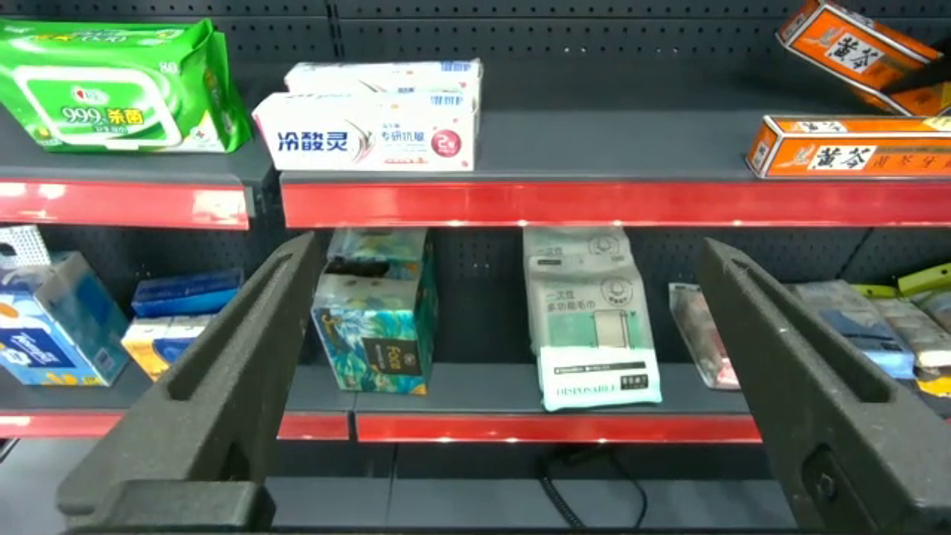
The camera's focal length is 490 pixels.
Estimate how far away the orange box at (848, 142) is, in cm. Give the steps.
True size ≈ 5.3 cm
Opposite edges: (848, 116), (848, 177)
Apparent size = 177 − 116 = 61 px
Distance from the camera = focal length × true size / apparent size = 490 × 5.3 / 61 = 42.6 cm
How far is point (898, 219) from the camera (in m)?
0.445
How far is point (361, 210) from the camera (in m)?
0.453
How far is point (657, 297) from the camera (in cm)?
86.2
